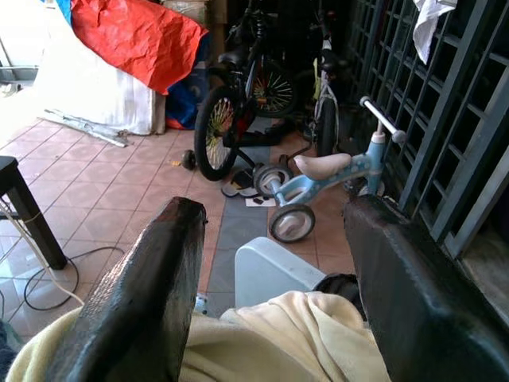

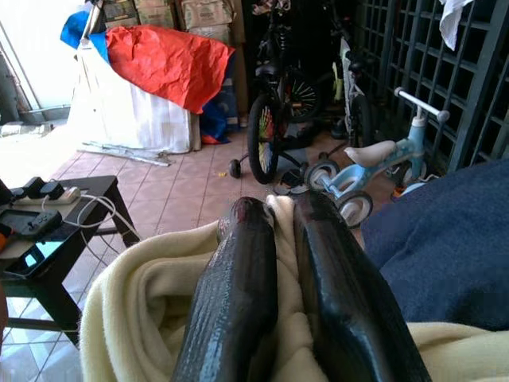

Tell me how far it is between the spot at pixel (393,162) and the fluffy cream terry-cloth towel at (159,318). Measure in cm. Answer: 145.2 centimetres
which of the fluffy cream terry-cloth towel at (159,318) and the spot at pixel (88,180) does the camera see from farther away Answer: the spot at pixel (88,180)
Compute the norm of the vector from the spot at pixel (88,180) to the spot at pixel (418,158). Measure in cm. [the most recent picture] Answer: 129.1 centimetres
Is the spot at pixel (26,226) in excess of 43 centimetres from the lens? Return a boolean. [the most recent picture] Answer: true
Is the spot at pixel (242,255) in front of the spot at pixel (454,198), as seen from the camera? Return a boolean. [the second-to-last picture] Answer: true
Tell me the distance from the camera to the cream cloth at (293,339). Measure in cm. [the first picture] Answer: 18.1 centimetres
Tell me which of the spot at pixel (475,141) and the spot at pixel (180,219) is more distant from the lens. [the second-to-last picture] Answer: the spot at pixel (475,141)
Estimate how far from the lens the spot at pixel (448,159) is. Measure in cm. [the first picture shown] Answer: 107.1 centimetres
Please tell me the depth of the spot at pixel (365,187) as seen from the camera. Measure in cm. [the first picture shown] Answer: 132.3 centimetres
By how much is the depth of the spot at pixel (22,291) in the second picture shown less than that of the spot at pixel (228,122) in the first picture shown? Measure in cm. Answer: 82.4 centimetres
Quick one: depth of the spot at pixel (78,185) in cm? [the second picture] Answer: 100.8 centimetres
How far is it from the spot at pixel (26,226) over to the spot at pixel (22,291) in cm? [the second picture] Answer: 18.2 centimetres
